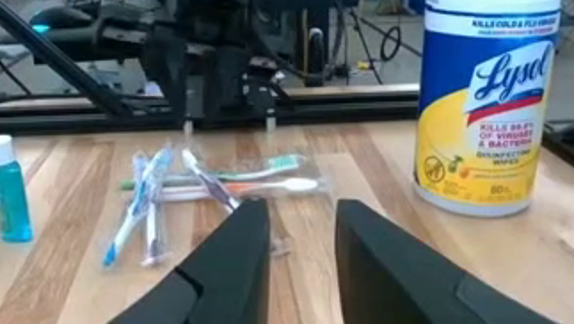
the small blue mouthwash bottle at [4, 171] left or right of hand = left
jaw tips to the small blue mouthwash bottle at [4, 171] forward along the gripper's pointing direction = 335 mm
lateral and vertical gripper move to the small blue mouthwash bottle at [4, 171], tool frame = left by 212 mm, down by 147 mm
